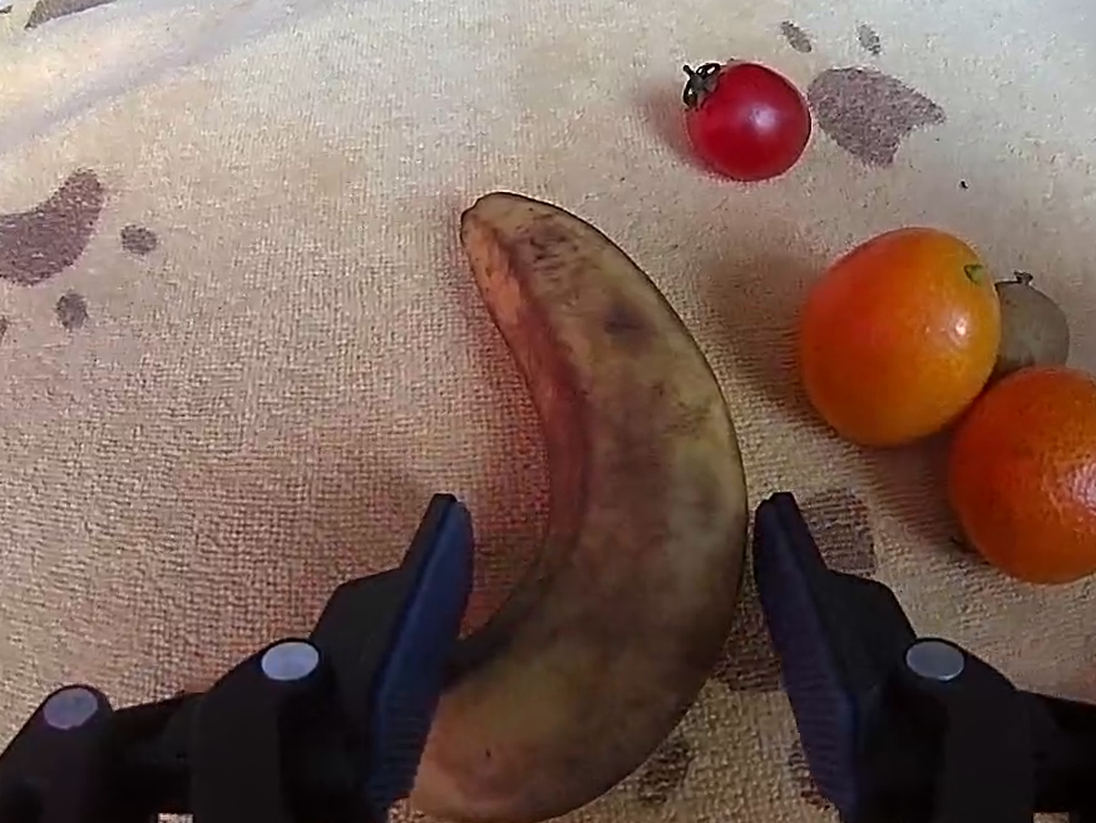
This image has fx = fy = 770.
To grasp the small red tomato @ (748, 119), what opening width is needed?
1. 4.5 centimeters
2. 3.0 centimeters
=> 2
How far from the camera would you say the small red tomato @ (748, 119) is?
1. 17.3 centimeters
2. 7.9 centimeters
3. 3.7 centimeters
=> 1
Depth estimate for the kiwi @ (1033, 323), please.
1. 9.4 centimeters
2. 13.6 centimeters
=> 2
